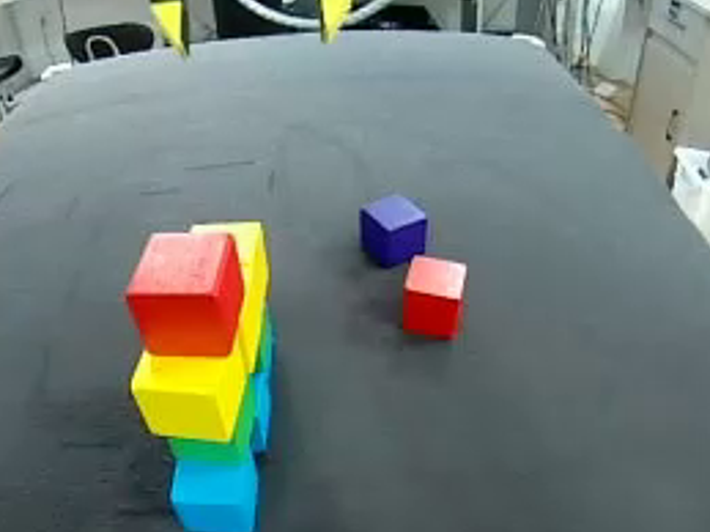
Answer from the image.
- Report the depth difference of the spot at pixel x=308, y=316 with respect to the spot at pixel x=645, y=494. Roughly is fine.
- Around 89 mm, I think.
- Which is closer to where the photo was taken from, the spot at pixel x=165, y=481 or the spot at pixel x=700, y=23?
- The spot at pixel x=165, y=481, I think.
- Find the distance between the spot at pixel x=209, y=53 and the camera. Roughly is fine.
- Around 710 mm.
